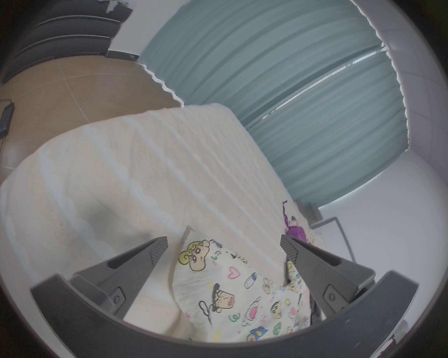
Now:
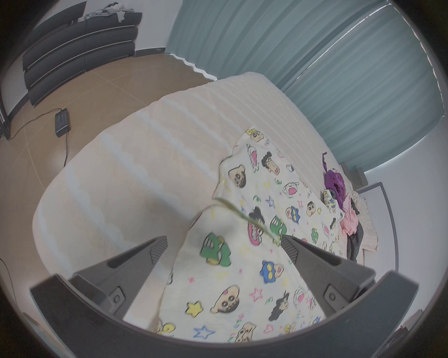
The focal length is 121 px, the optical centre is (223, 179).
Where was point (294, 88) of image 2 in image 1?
[257, 127]
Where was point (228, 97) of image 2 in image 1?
[167, 143]
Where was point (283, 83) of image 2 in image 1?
[247, 121]
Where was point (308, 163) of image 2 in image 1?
[270, 231]
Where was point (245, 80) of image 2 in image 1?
[206, 114]
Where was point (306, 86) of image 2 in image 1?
[271, 127]
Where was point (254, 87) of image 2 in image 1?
[215, 124]
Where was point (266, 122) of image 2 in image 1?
[222, 186]
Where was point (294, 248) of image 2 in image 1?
on the gripper
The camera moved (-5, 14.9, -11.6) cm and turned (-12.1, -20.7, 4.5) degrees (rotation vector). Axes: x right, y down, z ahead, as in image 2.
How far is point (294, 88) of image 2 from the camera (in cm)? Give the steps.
Match in image 1: (257, 127)
Lens distortion: too large to triangulate
Depth by eye ≈ 98.0 cm
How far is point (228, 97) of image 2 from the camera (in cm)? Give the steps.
Match in image 1: (167, 143)
Lens distortion: too large to triangulate
Depth by eye ≈ 33.7 cm
